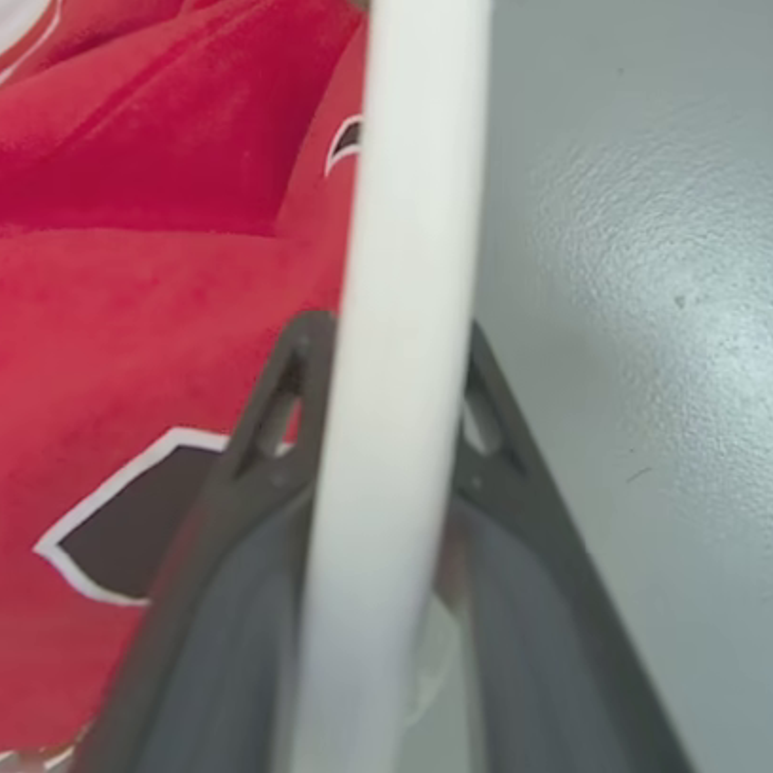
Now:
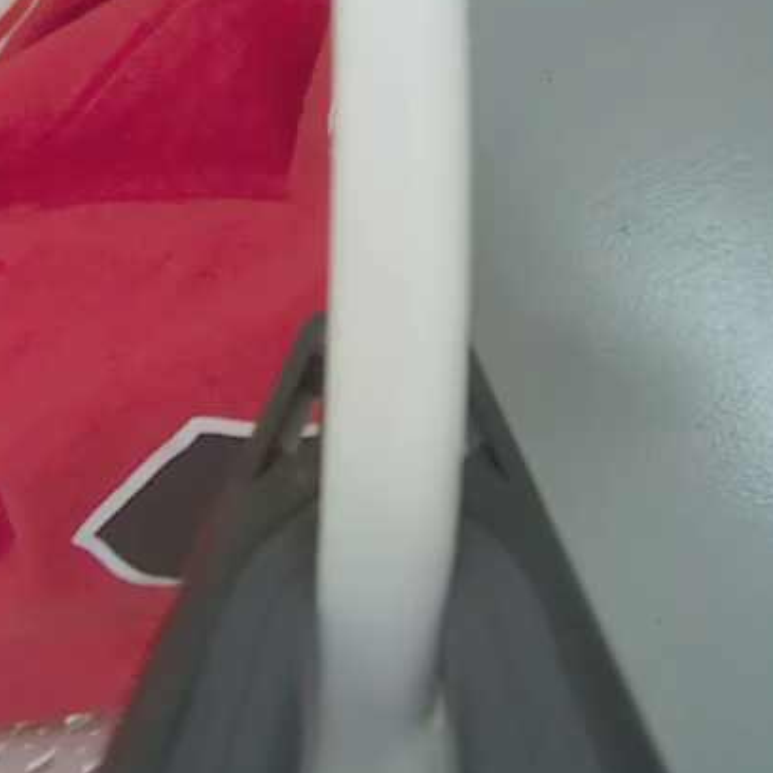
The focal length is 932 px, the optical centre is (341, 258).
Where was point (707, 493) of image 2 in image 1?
[682, 480]
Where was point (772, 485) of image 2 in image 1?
[744, 474]
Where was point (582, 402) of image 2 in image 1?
[564, 387]
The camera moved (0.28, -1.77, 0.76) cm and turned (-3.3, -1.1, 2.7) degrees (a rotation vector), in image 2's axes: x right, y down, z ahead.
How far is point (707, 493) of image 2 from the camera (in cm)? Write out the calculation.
Same point in image 1: (682, 480)
Lens distortion: small
Corrected for the turn = (682, 480) rotated by (3.3, 1.1, -2.7) degrees = (707, 409)
Parallax in y = 409 - 493 = -84 px
Pixels from centre = 409 - 258 = 151 px
Depth = (focal length * move down - pixels from centre * move ahead) / parallax = (932 * (-1.77) - 151 * 0.76) / (-84) = (-1649.64 - 114.76) / (-84) = -1764.4 / (-84) = 21.0 cm
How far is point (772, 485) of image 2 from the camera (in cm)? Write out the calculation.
Same point in image 1: (744, 474)
Lens distortion: small
Corrected for the turn = (744, 474) rotated by (3.3, 1.1, -2.7) degrees = (769, 400)
Parallax in y = 400 - 485 = -85 px
Pixels from centre = 400 - 258 = 142 px
Depth = (focal length * move down - pixels from centre * move ahead) / parallax = (932 * (-1.77) - 142 * 0.76) / (-85) = (-1649.64 - 107.92) / (-85) = -1757.56 / (-85) = 20.7 cm
